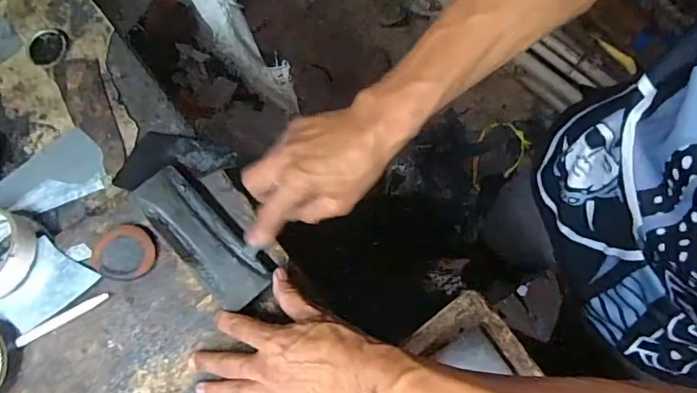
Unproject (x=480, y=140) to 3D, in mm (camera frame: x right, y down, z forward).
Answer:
(386, -164, 1438)

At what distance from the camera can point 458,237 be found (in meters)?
1.349

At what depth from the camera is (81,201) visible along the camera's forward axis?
498mm

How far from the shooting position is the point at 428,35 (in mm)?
395

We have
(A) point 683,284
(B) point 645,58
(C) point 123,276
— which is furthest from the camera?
(B) point 645,58

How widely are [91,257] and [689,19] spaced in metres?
1.542

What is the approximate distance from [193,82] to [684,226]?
0.697 meters

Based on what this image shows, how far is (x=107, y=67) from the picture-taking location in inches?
20.74

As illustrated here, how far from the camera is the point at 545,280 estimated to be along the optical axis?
128.6 cm

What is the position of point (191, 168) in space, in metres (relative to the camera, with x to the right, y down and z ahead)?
(-0.154, -0.027, 0.483)

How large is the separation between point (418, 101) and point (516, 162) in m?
1.105

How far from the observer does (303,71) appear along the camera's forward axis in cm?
145.7

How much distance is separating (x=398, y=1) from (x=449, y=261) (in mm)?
809

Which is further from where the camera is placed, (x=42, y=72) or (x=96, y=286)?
(x=42, y=72)

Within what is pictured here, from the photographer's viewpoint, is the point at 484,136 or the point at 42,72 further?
the point at 484,136

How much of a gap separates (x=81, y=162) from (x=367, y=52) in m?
1.108

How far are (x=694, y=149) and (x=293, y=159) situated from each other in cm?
28.2

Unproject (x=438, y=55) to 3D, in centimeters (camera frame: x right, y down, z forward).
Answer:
(7.1, -11.1, 38.6)

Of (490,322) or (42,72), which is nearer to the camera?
(490,322)

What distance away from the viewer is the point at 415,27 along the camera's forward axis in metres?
1.502

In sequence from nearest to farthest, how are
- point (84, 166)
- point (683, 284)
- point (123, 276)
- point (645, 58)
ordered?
point (683, 284)
point (123, 276)
point (84, 166)
point (645, 58)

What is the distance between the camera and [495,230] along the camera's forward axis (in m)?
1.350

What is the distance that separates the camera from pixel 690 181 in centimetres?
32.1
